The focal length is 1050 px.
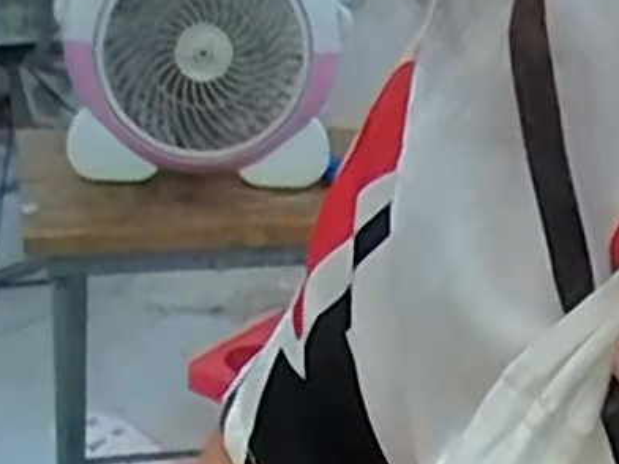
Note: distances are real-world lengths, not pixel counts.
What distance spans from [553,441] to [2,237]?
1.822 meters

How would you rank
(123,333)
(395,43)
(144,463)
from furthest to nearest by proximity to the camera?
(123,333)
(144,463)
(395,43)

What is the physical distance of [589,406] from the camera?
0.225 m

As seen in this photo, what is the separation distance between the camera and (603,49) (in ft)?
0.753

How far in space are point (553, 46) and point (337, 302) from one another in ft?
0.439

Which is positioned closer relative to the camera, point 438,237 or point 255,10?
point 438,237

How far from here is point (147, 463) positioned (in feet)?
4.315

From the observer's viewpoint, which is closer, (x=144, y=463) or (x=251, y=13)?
(x=251, y=13)

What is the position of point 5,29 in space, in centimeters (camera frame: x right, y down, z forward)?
(-59.4, -39.6, 200.9)

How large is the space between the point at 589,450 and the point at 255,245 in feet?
2.284

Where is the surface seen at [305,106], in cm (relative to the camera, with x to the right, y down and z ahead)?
(-0.4, -11.6, 96.7)

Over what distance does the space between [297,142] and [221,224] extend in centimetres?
12.4

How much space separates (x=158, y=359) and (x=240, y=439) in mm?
1218

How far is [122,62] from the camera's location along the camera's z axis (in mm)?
908

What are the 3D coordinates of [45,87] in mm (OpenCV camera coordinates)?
(-622, -339, 2428)

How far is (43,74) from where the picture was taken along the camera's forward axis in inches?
95.38

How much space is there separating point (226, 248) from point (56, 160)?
0.275m

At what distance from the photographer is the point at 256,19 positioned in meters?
0.937

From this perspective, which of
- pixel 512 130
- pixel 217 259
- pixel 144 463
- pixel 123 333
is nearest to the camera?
pixel 512 130

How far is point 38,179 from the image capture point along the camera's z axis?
3.400 ft

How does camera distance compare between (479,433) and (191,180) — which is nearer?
(479,433)

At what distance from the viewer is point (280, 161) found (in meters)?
0.973

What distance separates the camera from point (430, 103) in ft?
0.857
